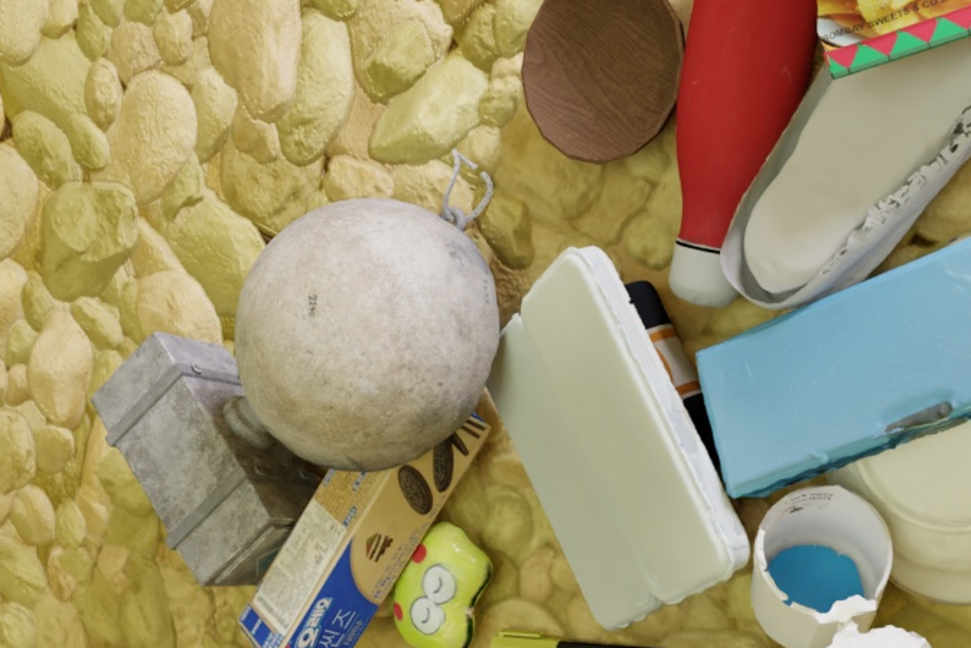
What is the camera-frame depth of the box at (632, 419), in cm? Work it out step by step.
Edge pixels: (533, 283), (683, 601)
Actual size across the line of sight ≈ 21.2 cm
Apparent size = √((683 - 533)² + (601 - 283)²) = 352 px
Focal length ≈ 1320 px
Depth = focal length · actual size / apparent size = 1320 · 21.2 / 352 = 79.5 cm
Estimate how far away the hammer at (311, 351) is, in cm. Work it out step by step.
Edge pixels: (108, 442), (493, 181)
Actual size across the line of sight ≈ 31.5 cm
Apparent size = √((493 - 108)² + (442 - 181)²) = 465 px
Depth = focal length · actual size / apparent size = 1320 · 31.5 / 465 = 89.4 cm
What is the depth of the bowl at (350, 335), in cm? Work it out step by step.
Edge pixels: (366, 199), (366, 471)
Actual size across the line of sight ≈ 16.7 cm
Apparent size = 471 - 199 = 272 px
Depth = focal length · actual size / apparent size = 1320 · 16.7 / 272 = 81.0 cm
